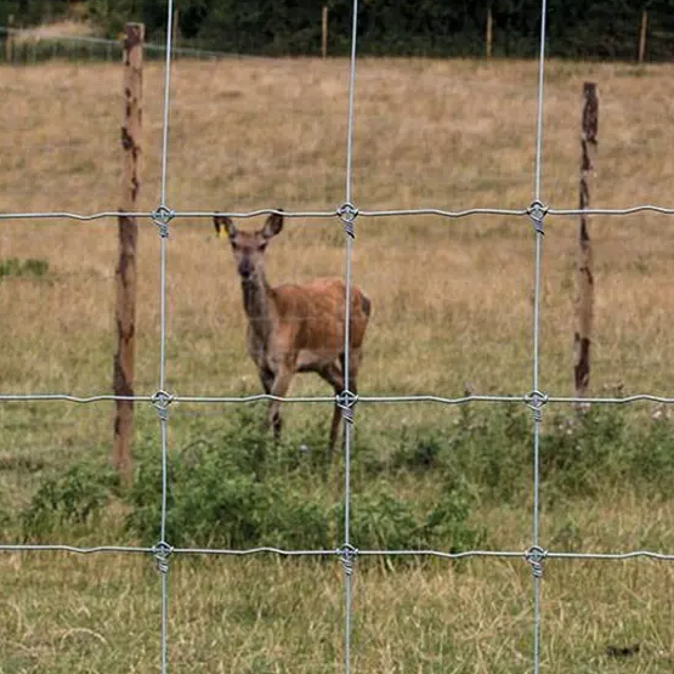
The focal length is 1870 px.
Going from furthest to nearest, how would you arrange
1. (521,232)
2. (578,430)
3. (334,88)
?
(334,88) > (521,232) > (578,430)

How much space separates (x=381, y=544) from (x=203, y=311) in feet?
25.6

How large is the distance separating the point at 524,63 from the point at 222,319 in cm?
1474

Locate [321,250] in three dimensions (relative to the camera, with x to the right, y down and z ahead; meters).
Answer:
(-0.16, -0.87, 18.83)

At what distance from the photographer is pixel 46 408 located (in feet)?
36.9

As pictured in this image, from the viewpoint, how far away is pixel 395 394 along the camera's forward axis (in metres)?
12.2

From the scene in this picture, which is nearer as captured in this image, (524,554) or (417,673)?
(524,554)

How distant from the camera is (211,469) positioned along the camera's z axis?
24.9 ft

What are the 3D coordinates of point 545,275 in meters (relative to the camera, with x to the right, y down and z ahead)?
(2.07, -0.62, 18.54)

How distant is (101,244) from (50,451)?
385 inches

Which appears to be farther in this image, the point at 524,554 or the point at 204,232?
the point at 204,232

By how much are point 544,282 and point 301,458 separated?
8.66m

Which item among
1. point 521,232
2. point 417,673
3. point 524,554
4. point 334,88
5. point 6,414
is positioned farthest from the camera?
point 334,88

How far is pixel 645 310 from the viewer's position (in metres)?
14.8

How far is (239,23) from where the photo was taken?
23779 mm

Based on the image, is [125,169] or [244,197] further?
[244,197]

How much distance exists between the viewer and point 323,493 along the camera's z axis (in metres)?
8.55

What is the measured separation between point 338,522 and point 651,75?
70.2 ft

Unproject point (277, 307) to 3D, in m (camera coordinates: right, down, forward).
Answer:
(-0.37, -0.18, 11.65)

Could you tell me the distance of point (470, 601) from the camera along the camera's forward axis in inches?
256

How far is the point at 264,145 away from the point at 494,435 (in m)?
19.3

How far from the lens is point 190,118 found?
29.9 metres

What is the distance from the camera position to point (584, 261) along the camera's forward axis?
11.0m
